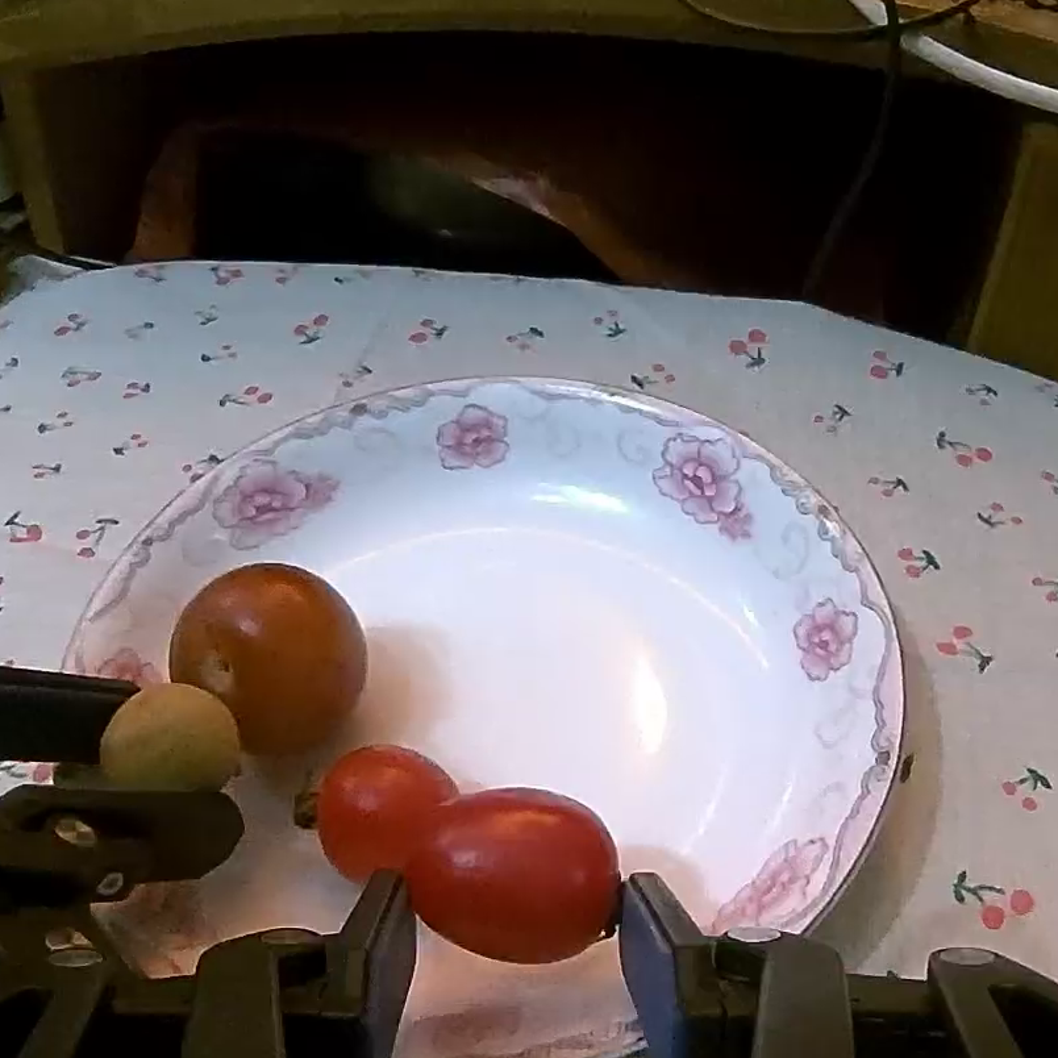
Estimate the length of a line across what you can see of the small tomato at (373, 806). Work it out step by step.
Actual size ≈ 2.8 cm
Endpoints: (331, 863), (416, 751)
Size in pixels = √((416 - 331)² + (863 - 751)²) = 141 px
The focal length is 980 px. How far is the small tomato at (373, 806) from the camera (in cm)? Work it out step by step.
Distance from the camera = focal length × actual size / size in pixels = 980 × 2.8 / 141 = 19.5 cm
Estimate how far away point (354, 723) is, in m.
0.227
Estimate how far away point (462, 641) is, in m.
0.239
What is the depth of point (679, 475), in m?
0.246
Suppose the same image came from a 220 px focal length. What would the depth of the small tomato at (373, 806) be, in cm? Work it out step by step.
Distance from the camera = focal length × actual size / size in pixels = 220 × 2.8 / 141 = 4.4 cm
